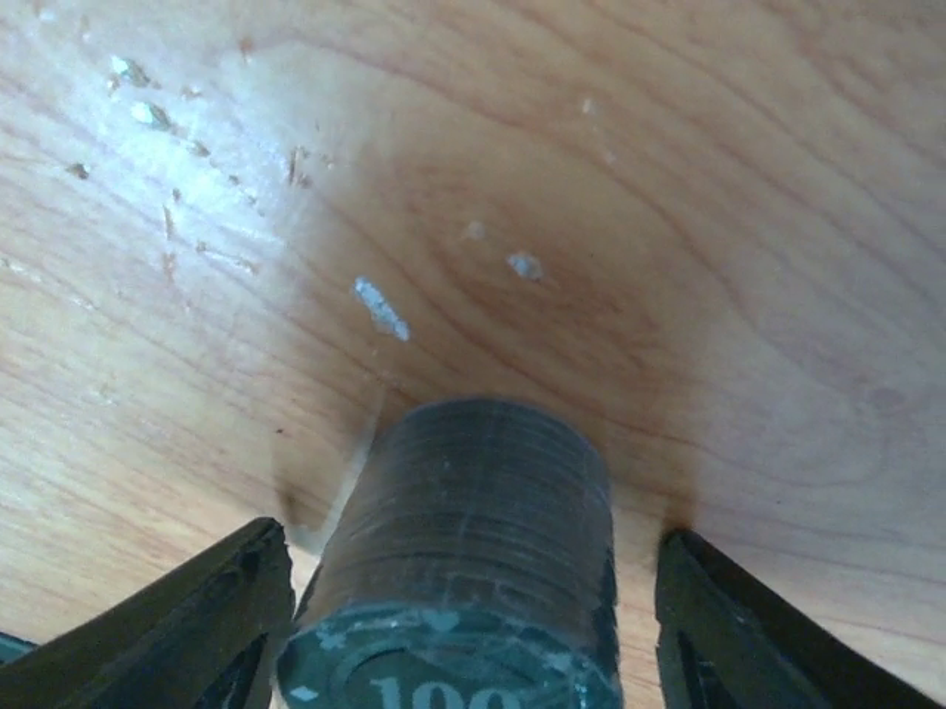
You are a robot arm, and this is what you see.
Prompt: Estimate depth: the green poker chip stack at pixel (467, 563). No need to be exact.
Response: About 6 cm from the camera.

